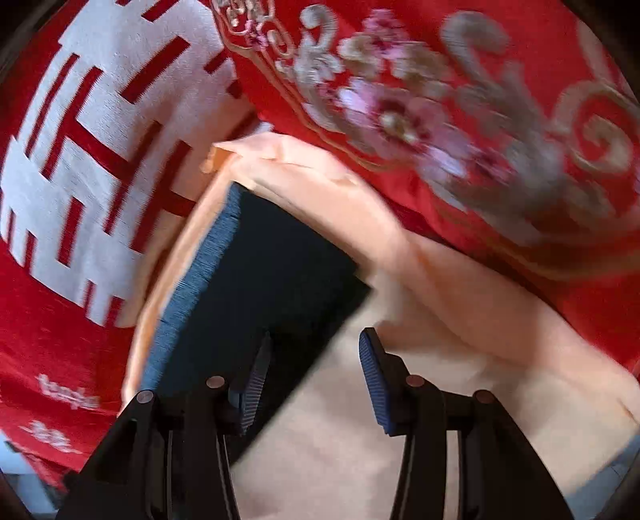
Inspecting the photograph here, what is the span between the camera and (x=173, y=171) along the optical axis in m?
0.213

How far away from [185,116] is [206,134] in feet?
0.112

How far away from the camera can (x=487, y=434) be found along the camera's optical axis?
4.7cm

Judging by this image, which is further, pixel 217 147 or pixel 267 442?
pixel 217 147

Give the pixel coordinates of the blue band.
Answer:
(192,288)

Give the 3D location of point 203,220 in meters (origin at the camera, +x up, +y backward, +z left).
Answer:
(0.055, -0.242, 0.118)

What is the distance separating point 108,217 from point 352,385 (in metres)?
0.273

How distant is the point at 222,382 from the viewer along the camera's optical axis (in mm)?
76

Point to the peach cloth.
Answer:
(400, 459)

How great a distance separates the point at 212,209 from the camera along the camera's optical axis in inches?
9.37

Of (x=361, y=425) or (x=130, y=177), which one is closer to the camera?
(x=361, y=425)

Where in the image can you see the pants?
[272,288]

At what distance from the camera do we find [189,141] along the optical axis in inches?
8.22

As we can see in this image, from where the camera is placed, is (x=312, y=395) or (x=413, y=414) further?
(x=312, y=395)

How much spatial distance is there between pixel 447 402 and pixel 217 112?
30.0cm

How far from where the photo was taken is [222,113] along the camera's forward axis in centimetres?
21.6

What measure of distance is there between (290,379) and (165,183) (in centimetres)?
22.4

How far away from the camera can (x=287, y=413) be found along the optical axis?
0.162 meters

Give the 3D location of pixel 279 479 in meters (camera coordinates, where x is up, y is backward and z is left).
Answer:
(-0.180, -0.156, 0.030)

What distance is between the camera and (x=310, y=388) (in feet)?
0.513
